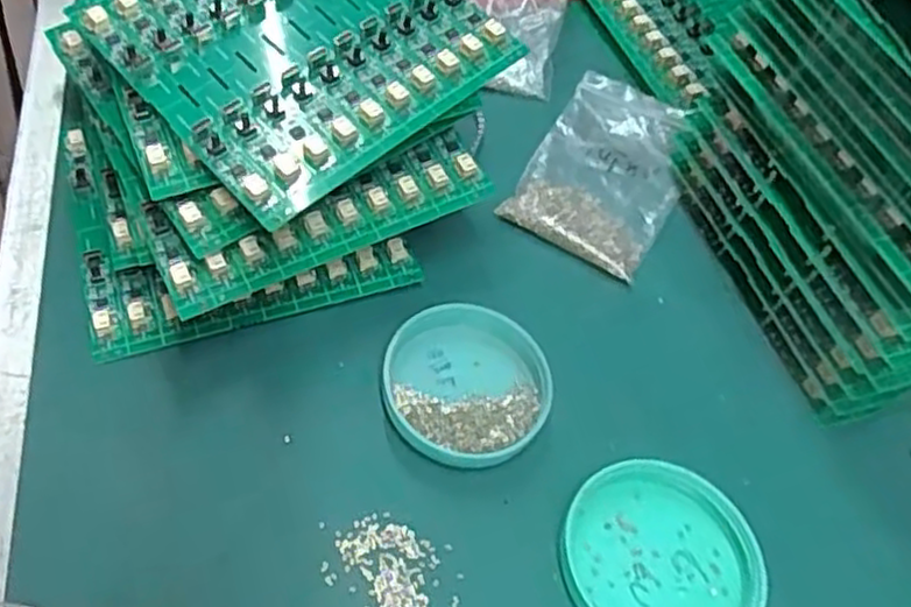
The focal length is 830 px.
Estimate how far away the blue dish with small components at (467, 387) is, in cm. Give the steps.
Edge pixels: (380, 386), (553, 386)
Physical span ~ 6.8 cm
Apparent span = 553 - 380 = 173 px
Distance from the camera = focal length * physical span / apparent span = 830 * 6.8 / 173 = 32.6 cm
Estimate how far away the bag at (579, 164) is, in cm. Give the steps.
Edge pixels: (646, 94), (564, 251)
Physical span ~ 8.5 cm
Apparent span = sqrt((646 - 564)**2 + (251 - 94)**2) = 177 px
Distance from the camera = focal length * physical span / apparent span = 830 * 8.5 / 177 = 39.9 cm
